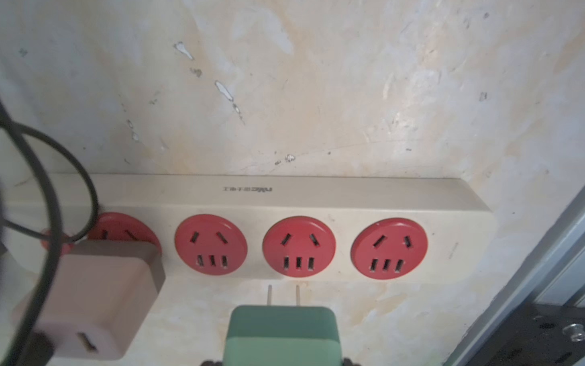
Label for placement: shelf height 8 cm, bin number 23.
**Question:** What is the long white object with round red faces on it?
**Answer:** It is a power strip with red sockets.

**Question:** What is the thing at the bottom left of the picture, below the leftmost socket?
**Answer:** It is a pale pink plug-in charger or adapter.

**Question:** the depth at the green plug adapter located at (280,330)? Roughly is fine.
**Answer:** 9 centimetres.

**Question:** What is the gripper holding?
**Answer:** A green plug adapter.

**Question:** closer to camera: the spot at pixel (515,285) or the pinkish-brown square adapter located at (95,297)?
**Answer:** The pinkish-brown square adapter located at (95,297).

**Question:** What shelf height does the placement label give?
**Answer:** The label gives a shelf height of 8 cm.

